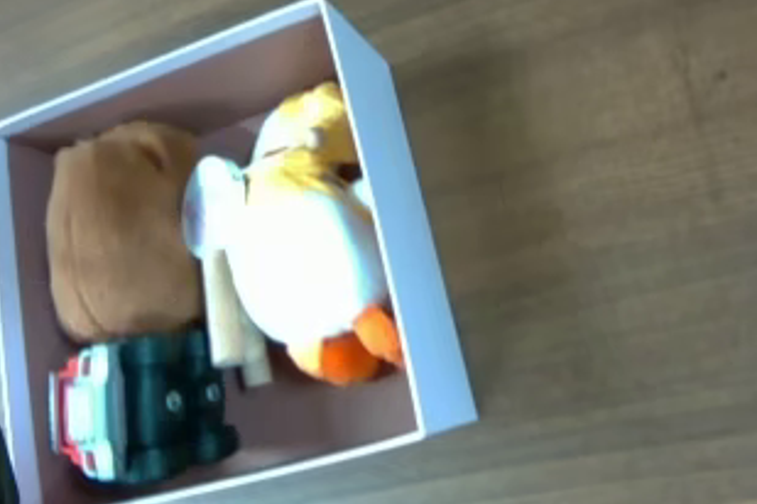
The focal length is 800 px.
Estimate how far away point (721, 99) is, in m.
0.377
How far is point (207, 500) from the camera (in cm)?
41.0
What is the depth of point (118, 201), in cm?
36.6
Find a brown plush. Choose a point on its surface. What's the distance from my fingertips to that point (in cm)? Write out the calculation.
Where the fingertips would meet: at (412, 464), depth ≈ 9.5 cm
Brown plush: at (123, 265), depth ≈ 36.2 cm
Ahead = object depth − fingertip depth = 36.2 − 9.5 = 26.7 cm
Right of the fingertips ≈ -13.2 cm
Down from the fingertips ≈ 0.7 cm
Total distance = √(ahead² + right² + down²) = √(26.7² + (-13.2)² + 0.7²) = 29.8 cm
